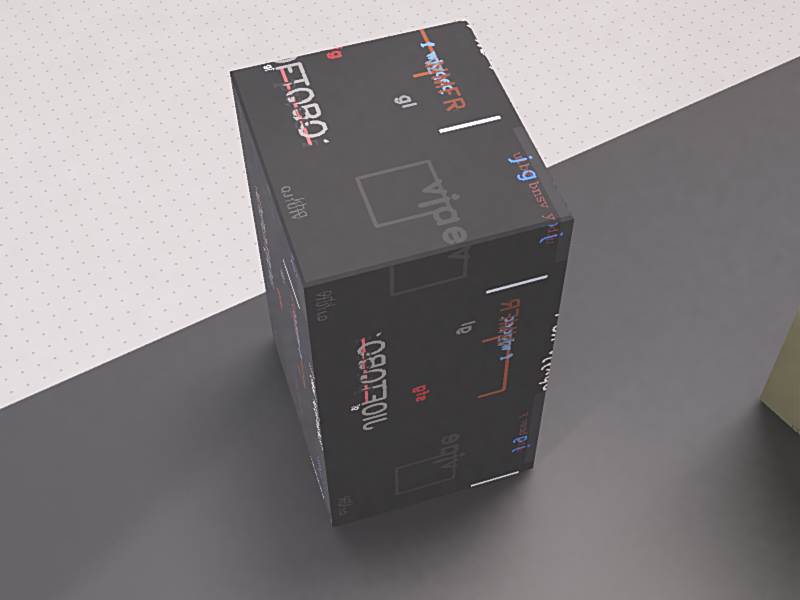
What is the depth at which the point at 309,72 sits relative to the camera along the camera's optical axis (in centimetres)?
31.3

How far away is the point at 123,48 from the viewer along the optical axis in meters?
1.876

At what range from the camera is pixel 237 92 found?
1.017 feet

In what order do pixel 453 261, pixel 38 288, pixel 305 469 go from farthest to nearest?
pixel 38 288, pixel 305 469, pixel 453 261

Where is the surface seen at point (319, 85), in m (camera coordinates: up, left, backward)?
(0.056, 0.021, -0.310)

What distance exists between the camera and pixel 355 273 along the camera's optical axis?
10.75 inches

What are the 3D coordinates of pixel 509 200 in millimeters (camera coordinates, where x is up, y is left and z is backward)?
(24, -26, -285)

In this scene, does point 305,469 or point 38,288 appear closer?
point 305,469

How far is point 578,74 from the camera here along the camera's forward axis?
1.830 meters

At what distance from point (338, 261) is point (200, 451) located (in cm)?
13.6

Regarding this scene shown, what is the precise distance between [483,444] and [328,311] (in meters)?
0.097

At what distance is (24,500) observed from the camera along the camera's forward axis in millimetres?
376

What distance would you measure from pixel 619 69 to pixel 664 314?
148.5 centimetres

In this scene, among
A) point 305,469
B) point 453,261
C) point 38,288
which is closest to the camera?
point 453,261

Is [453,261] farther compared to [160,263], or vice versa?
[160,263]

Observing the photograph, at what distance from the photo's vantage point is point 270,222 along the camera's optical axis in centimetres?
31.0

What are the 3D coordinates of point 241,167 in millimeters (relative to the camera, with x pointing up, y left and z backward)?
(193, 230, -1718)

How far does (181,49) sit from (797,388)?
162.7 cm

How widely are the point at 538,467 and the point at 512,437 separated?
0.090 ft

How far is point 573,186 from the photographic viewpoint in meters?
0.455

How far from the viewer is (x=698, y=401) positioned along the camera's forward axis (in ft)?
1.300

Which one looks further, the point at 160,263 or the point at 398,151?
the point at 160,263

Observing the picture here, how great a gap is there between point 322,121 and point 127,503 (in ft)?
0.486
